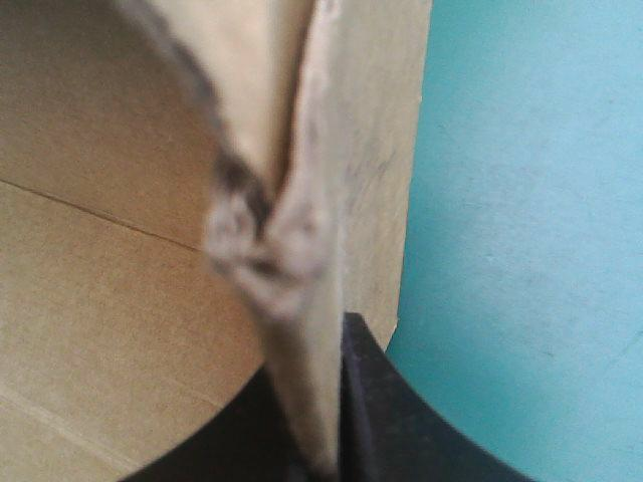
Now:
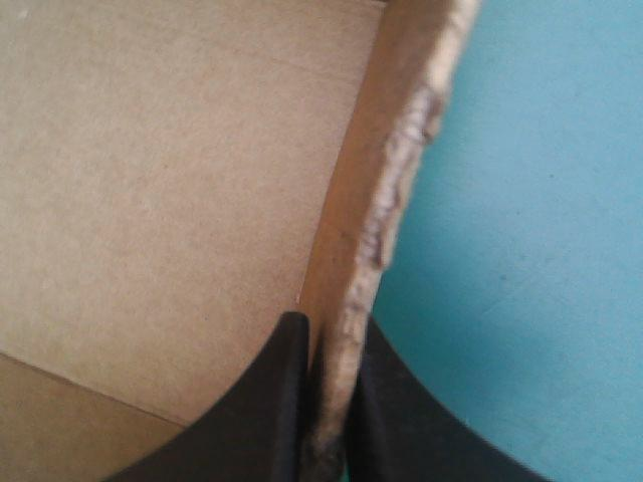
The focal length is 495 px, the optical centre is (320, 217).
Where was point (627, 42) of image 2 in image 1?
out of view
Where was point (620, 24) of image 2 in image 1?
out of view
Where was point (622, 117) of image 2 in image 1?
out of view
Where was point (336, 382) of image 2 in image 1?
moved
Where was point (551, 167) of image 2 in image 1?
[636, 19]
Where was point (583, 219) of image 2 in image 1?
out of view
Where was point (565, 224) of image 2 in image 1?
out of view
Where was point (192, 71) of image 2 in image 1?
out of view
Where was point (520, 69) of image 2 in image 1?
out of view
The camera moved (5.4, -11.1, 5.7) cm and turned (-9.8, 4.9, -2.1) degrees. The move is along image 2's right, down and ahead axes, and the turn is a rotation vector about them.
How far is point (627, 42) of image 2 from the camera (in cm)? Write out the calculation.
In image 1: out of view, so can't triangulate
Depth ≈ 16.9 cm
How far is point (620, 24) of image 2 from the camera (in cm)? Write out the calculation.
In image 1: out of view, so can't triangulate
Depth ≈ 17.0 cm
